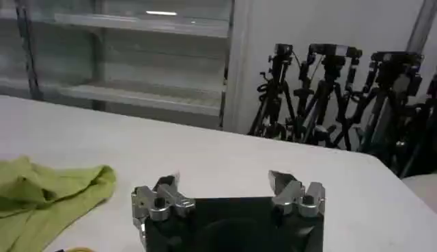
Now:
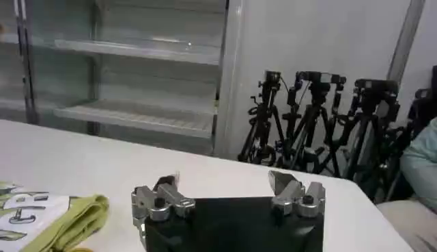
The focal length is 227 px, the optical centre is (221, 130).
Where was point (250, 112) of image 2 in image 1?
[259, 89]
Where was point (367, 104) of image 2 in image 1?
[384, 78]
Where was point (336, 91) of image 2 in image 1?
[351, 65]
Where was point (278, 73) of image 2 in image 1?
[290, 46]
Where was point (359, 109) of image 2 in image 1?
[375, 84]
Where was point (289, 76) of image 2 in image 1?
[302, 49]
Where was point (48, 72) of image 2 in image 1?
[49, 49]
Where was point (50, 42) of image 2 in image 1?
[49, 17]
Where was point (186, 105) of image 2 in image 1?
[192, 83]
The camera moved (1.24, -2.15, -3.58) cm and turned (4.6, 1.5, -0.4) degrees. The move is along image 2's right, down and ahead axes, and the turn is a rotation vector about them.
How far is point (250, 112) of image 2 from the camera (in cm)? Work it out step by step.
Same point in image 1: (259, 89)
Lens distortion: small
Corrected for the turn = (259, 89) rotated by (-4.6, -1.5, 0.4) degrees = (253, 108)
Disparity in y = 108 - 112 = -4 px, too small to triangulate
Depth ≈ 139.7 cm
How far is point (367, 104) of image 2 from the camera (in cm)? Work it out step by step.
Same point in image 1: (384, 78)
Lens distortion: small
Corrected for the turn = (384, 78) rotated by (-4.6, -1.5, 0.4) degrees = (373, 99)
Disparity in x = 373 - 367 = 6 px, too small to triangulate
Depth ≈ 119.1 cm
